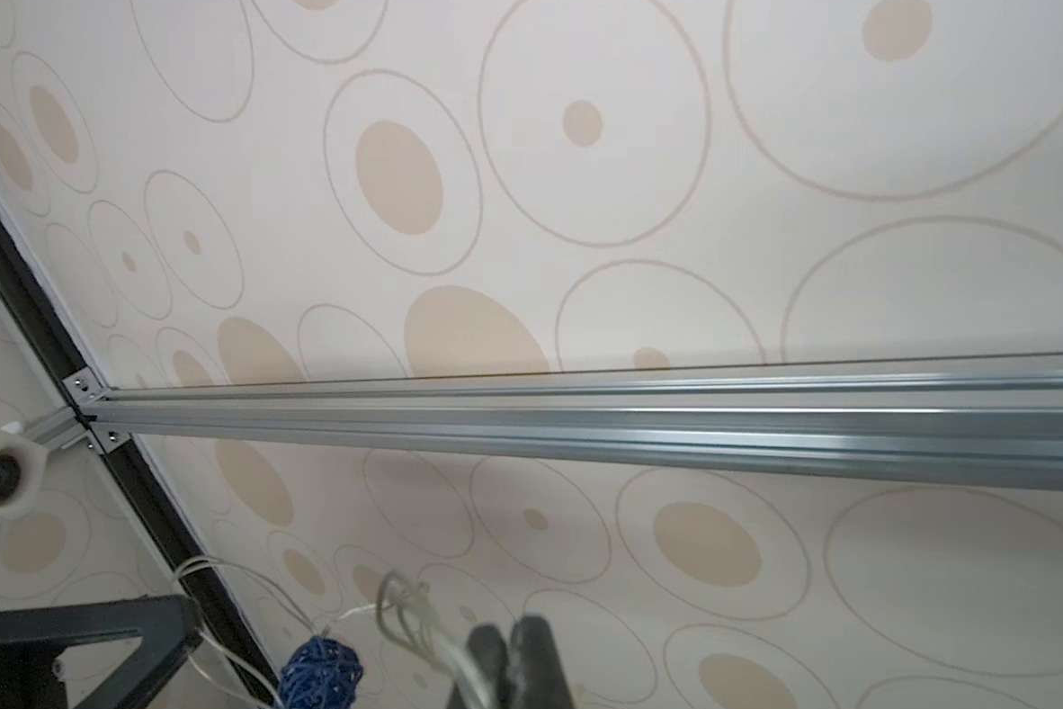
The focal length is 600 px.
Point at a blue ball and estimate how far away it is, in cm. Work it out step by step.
Position in the image: (323, 669)
Opposite edges: (284, 667), (353, 702)
Apparent size = √((353 - 284)² + (702 - 667)²) = 77 px
Physical size ≈ 2.7 cm
Depth = focal length · physical size / apparent size = 600 · 2.7 / 77 = 21.0 cm
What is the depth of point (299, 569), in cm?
63.8
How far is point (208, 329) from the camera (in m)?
0.502
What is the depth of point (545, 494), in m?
0.384
